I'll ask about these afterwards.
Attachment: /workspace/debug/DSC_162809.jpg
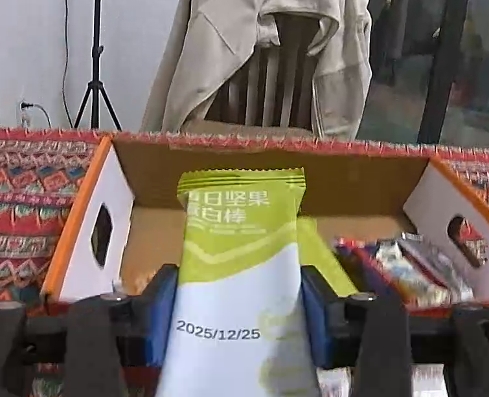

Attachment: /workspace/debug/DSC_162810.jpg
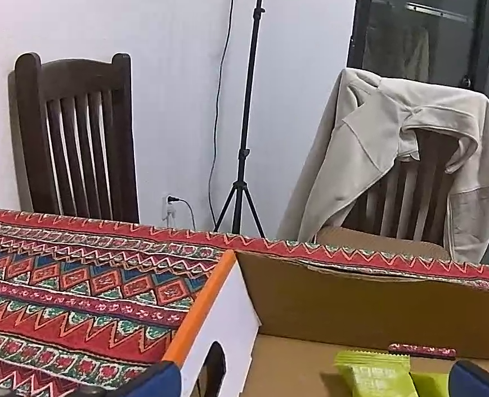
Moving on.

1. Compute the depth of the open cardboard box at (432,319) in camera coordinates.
0.30 m
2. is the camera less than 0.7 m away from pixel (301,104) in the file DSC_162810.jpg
No
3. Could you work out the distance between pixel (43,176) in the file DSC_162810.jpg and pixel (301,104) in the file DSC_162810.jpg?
1.20 m
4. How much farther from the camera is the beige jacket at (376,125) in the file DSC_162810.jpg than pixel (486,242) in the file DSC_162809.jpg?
0.70 m
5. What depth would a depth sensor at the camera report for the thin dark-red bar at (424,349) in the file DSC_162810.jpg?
0.30 m
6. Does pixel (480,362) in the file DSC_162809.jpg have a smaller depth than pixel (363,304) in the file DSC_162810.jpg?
Yes
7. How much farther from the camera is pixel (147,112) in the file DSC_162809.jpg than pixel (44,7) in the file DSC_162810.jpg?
0.69 m
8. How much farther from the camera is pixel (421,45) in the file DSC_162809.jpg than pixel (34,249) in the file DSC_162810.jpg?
1.71 m
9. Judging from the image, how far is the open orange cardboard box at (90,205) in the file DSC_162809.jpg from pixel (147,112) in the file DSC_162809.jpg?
1.04 m
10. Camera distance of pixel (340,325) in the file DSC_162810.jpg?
0.31 m
